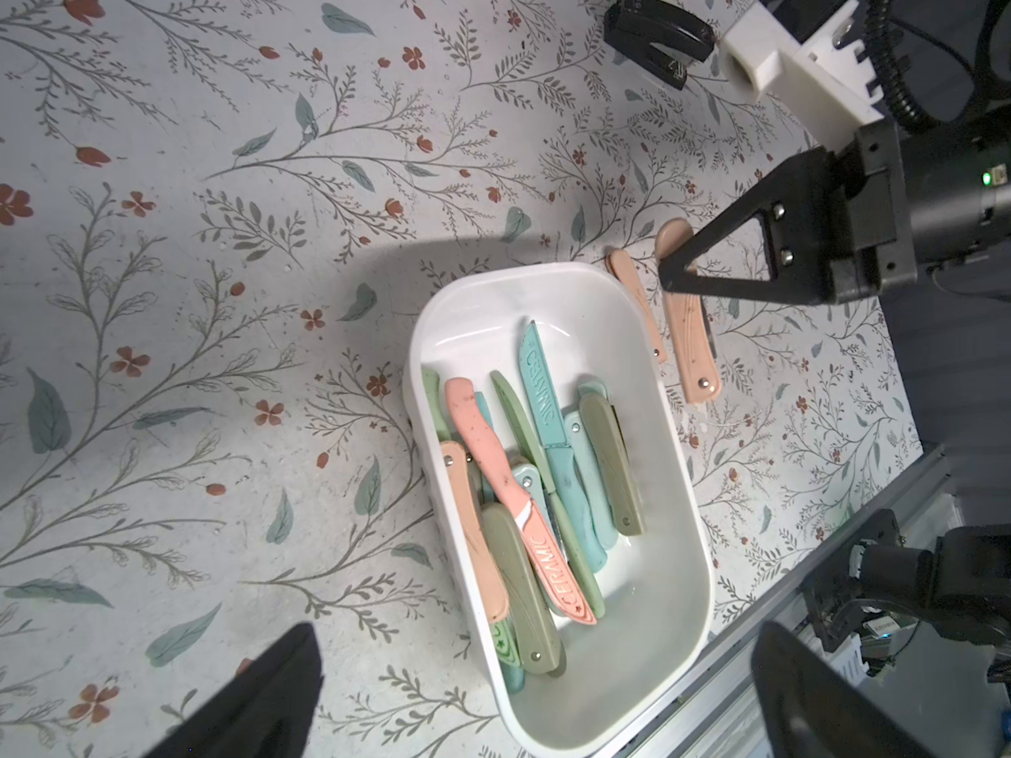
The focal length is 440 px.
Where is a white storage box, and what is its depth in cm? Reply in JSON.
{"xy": [629, 655], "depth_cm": 29.3}
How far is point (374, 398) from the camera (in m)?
0.264
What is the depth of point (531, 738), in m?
0.216
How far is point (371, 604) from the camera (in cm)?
24.8
